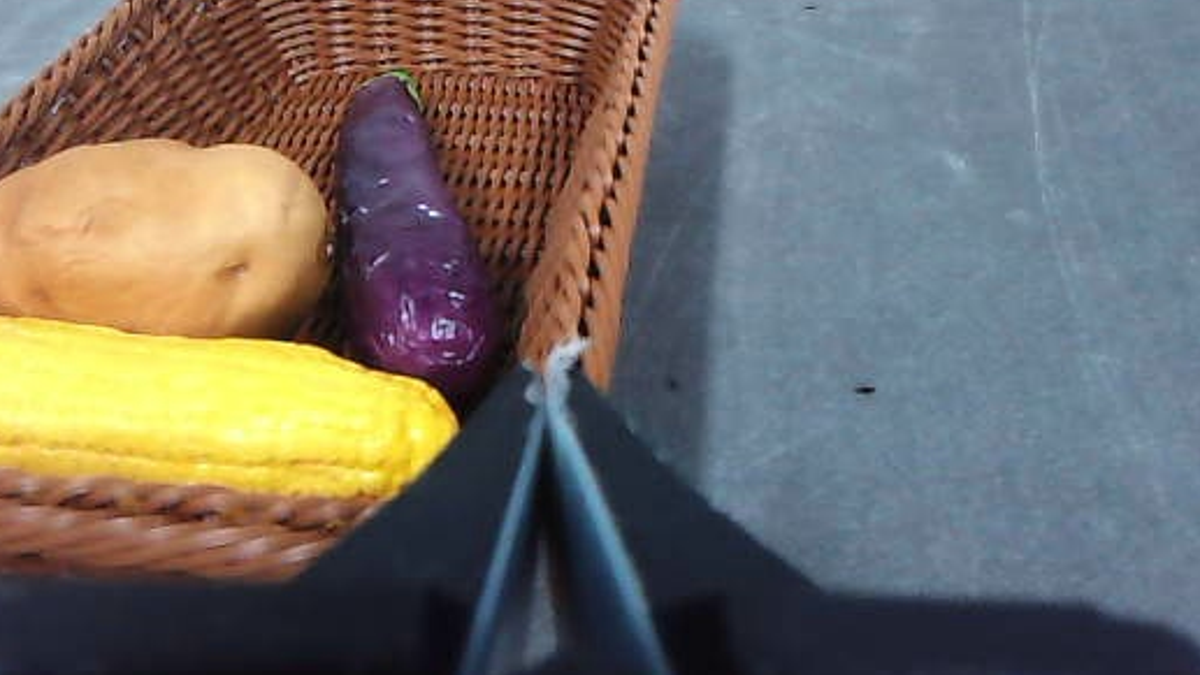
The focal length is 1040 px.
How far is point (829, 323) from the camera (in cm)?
31.0
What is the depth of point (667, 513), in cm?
9.1
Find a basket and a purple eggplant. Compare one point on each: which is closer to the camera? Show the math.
Basket: pixel (497, 26), depth ≈ 41.1 cm
Purple eggplant: pixel (414, 249), depth ≈ 26.0 cm
Compare the depths: 26.0 < 41.1
Answer: purple eggplant
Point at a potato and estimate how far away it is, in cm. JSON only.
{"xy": [142, 235], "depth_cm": 24.9}
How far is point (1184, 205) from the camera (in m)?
0.35
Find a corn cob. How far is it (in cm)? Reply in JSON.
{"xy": [158, 409], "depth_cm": 22.5}
